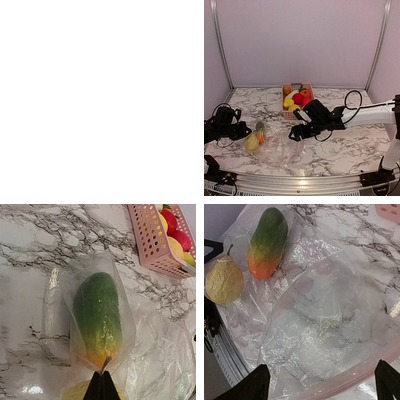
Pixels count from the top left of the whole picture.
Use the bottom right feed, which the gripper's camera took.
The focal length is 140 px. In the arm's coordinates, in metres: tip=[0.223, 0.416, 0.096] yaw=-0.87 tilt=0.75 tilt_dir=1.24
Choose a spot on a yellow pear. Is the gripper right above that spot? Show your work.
Yellow pear: pixel (224, 281)
Going straight down, the gripper lands at: (350, 350)
Error right in the picture: about -0.178 m
Error up in the picture: about 0.098 m
Picture right, in the arm's axes = (cos(yaw), sin(yaw)) = (cos(-0.87), sin(-0.87)) = (0.645, -0.764)
Picture up, in the arm's axes = (-sin(yaw), cos(yaw)) = (0.764, 0.645)
Move = error right * picture right + error up * picture up = -0.178 * (0.645, -0.764) + 0.098 * (0.764, 0.645) = (-0.040, 0.199) m
New position = tip + move = (0.223, 0.416) + (-0.040, 0.199) = (0.183, 0.615) m
Length of the move = sqrt((-0.040)^2 + 0.199^2) = 0.203 m
Lined up (within 0.02 m)? 0.203 >= 0.02, so no
